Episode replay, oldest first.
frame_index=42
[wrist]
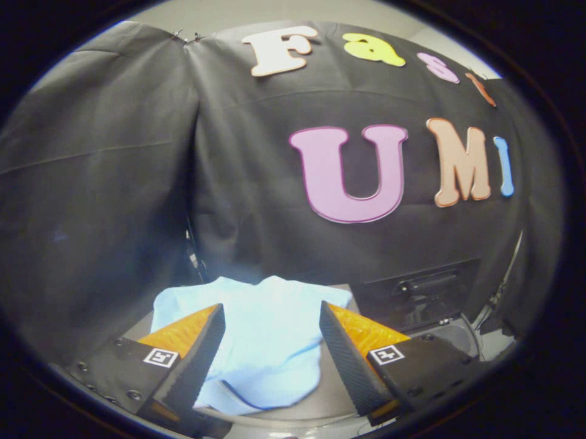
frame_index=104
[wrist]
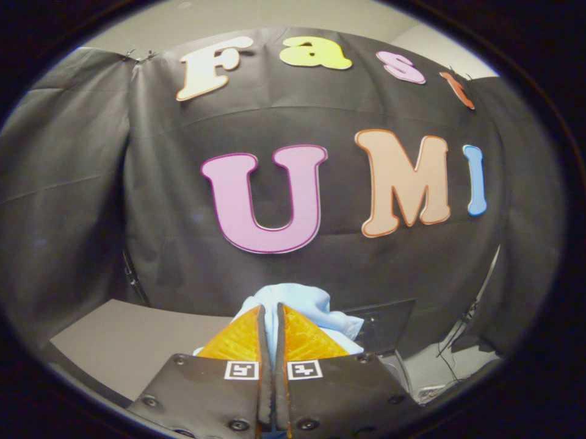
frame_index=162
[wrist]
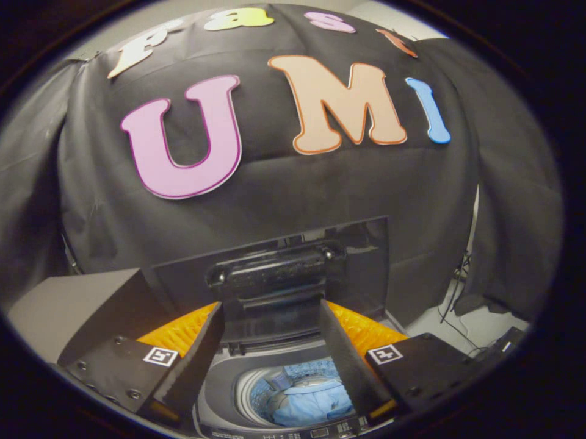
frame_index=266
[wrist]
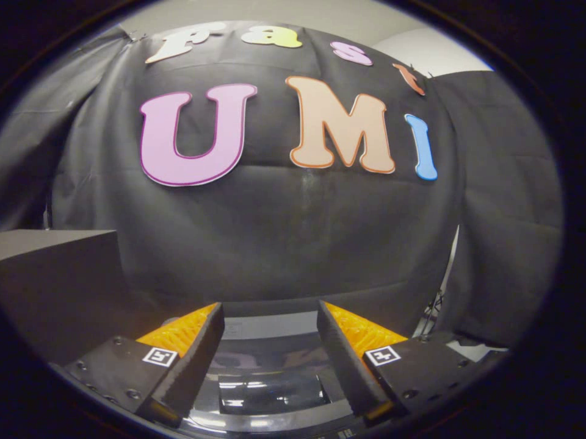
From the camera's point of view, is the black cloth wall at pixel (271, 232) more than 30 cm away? Yep
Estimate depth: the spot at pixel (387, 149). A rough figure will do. 49 cm
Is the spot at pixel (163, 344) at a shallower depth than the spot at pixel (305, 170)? Yep
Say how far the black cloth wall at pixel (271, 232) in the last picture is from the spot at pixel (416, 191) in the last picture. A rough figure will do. 47 cm
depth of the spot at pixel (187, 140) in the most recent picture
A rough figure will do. 36 cm
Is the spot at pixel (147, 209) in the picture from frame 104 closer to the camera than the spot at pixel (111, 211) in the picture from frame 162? Nope
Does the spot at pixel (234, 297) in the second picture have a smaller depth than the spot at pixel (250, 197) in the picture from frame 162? Nope
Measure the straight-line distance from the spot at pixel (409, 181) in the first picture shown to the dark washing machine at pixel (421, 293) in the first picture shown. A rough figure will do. 33 cm
